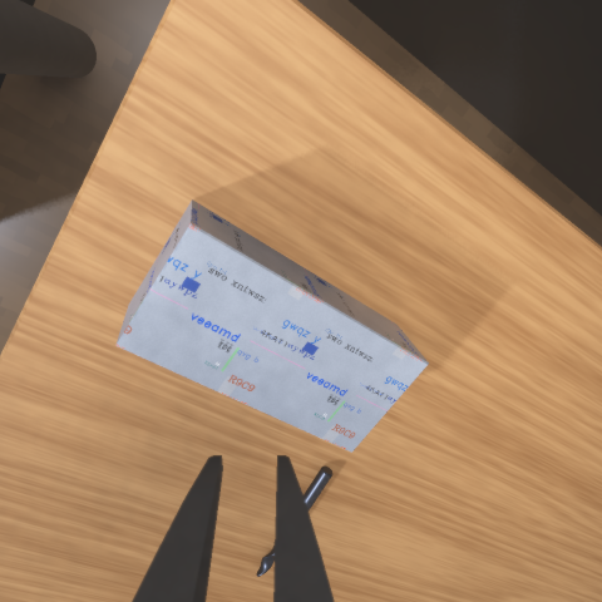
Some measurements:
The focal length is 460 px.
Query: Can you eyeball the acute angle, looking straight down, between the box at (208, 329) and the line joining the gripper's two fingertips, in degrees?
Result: About 35 degrees
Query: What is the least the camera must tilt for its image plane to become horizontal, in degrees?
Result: About 28 degrees
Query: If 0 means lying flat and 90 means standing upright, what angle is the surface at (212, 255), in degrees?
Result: About 0 degrees
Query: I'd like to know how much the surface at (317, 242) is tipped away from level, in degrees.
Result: About 0 degrees
